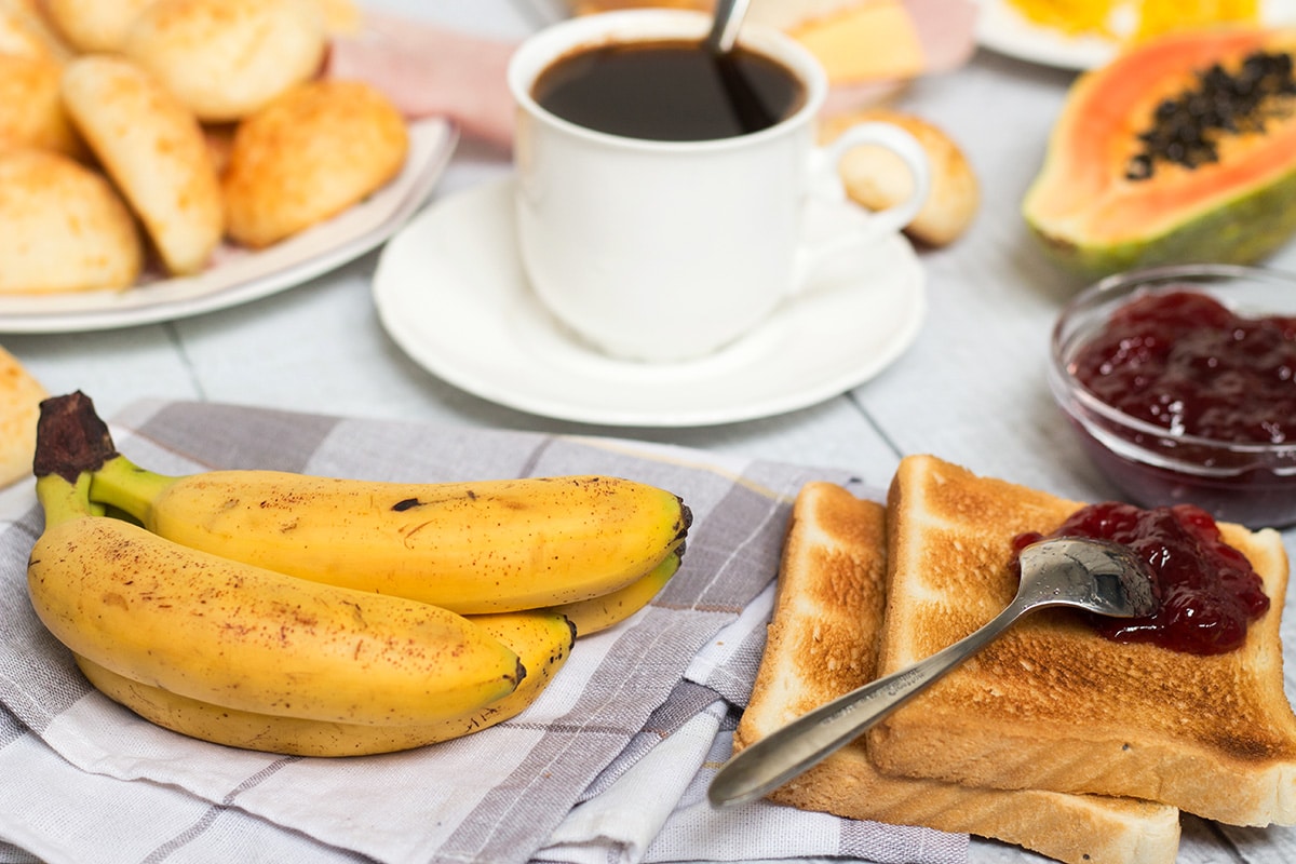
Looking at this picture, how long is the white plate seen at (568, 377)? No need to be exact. 17 centimeters.
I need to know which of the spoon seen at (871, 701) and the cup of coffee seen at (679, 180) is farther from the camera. The cup of coffee.
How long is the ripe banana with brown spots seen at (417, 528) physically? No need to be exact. 13 centimeters.
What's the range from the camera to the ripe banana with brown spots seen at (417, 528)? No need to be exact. 42 centimeters.
